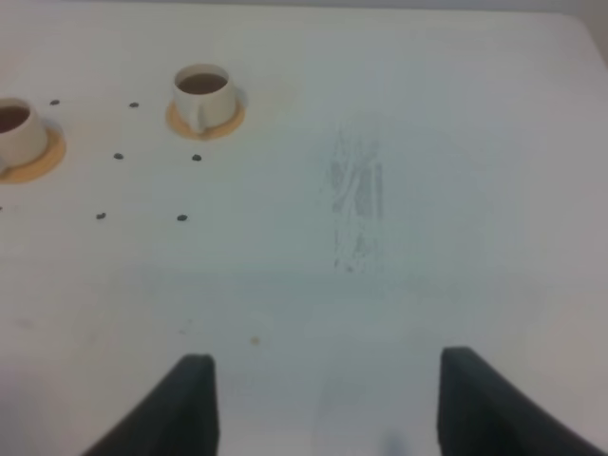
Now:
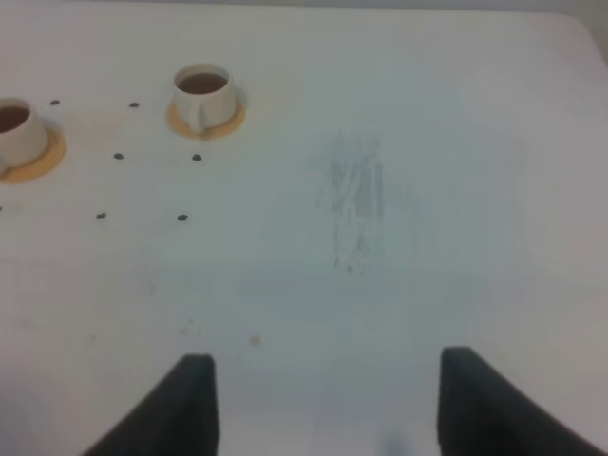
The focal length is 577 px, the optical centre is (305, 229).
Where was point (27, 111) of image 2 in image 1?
[27, 111]
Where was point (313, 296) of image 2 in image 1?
[312, 297]
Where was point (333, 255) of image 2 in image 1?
[333, 255]
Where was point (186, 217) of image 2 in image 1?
[186, 217]
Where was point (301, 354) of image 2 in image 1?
[300, 355]
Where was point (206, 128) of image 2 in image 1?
[206, 128]
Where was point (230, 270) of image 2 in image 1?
[229, 270]
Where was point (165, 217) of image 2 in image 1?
[164, 217]
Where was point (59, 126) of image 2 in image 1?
[59, 126]
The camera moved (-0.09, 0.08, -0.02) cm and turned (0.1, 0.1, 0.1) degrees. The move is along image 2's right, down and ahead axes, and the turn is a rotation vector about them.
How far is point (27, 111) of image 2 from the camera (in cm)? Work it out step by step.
Match in image 1: (27, 111)
Lens distortion: small
With the camera's turn undone = (27, 111) rotated by (-0.1, -0.1, -0.1) degrees = (26, 112)
Shift in x = 26 - 27 = -1 px, too small to triangulate
Estimated depth: about 50.1 cm
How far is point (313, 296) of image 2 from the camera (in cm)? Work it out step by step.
Match in image 1: (312, 297)
Lens distortion: small
With the camera's turn undone = (312, 297) rotated by (-0.1, -0.1, -0.1) degrees = (311, 298)
Shift in x = 311 - 313 = -2 px, too small to triangulate
Estimated depth: about 41.7 cm
